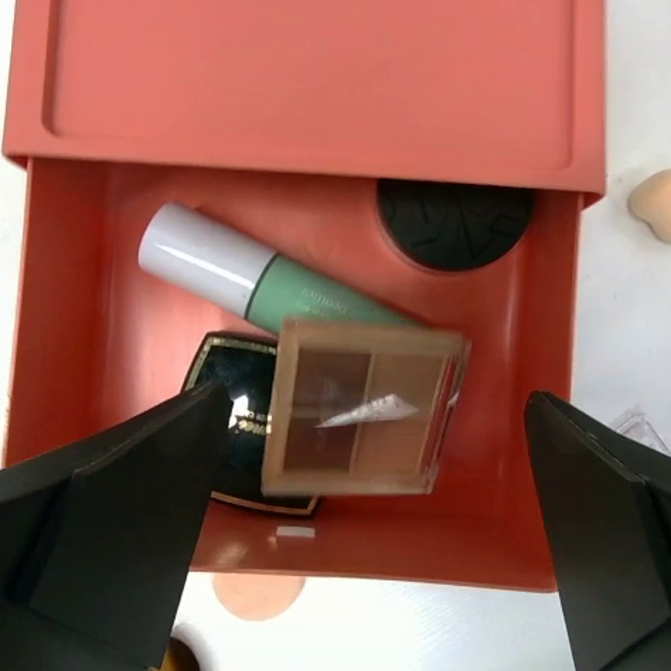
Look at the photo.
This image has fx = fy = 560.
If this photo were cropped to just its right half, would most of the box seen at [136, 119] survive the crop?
No
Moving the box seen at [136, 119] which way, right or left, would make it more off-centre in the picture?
Left
